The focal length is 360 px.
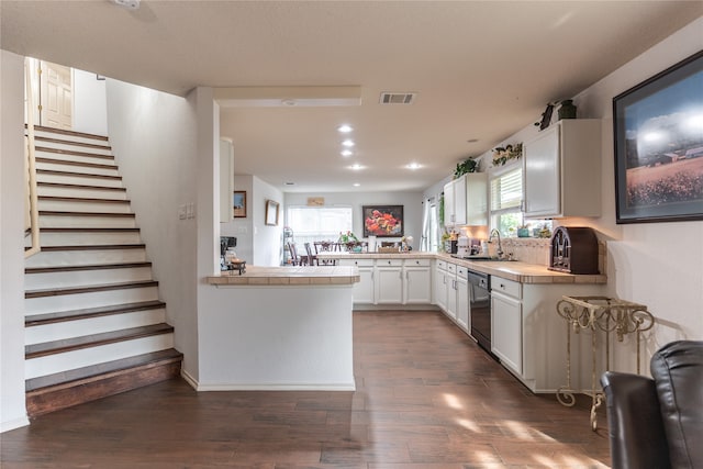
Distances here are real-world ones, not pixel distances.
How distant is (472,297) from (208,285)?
2.60m

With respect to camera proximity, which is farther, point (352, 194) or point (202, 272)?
point (352, 194)

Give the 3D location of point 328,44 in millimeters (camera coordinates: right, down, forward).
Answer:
(-129, -1086, 2074)

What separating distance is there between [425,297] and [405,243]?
969 millimetres

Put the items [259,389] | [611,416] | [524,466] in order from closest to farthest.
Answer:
[611,416] → [524,466] → [259,389]

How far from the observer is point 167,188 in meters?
3.26

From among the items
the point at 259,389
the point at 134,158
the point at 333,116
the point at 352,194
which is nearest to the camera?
the point at 259,389

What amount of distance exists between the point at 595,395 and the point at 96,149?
6.00 meters

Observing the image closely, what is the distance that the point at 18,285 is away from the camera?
2225mm

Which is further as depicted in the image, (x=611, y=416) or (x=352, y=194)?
(x=352, y=194)

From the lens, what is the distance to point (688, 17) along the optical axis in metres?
1.85

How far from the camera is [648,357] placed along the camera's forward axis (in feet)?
7.39

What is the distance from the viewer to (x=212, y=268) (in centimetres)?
274

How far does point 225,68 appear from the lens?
7.86ft

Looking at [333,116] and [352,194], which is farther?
[352,194]

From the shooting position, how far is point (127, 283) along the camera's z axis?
3.35 meters

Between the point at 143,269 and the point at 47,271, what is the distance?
0.72m

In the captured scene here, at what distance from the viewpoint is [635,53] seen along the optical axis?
223 cm

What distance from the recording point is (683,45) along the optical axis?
196 centimetres

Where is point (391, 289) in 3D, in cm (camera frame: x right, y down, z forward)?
(60, 82, 540)

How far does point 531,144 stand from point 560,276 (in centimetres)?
118

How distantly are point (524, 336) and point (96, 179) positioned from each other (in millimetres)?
4918

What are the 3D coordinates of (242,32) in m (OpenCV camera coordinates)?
(-0.59, -1.09, 1.96)
